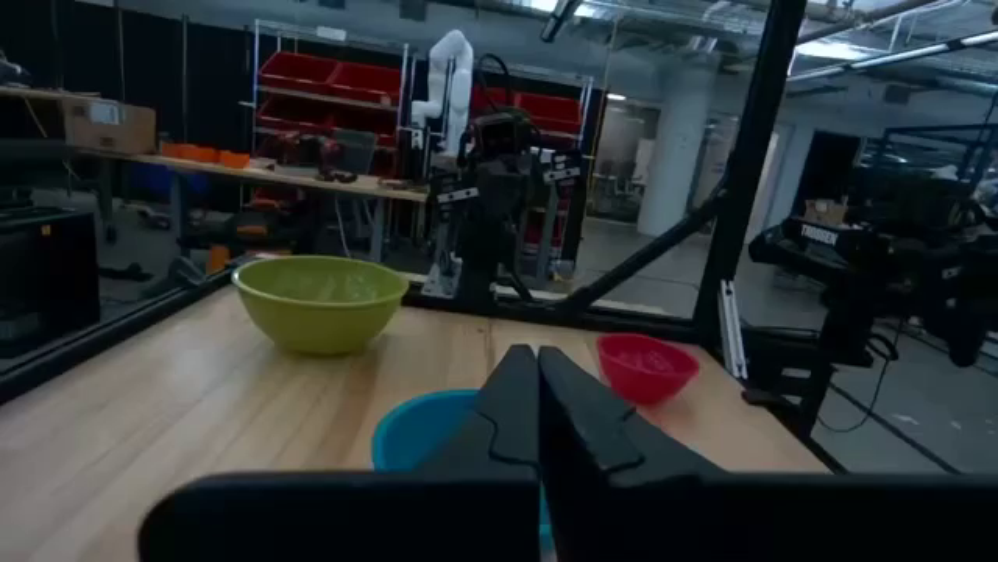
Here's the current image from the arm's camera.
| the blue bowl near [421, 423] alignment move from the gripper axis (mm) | left by 69, down by 163 |
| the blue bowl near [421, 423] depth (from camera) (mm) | 366 |
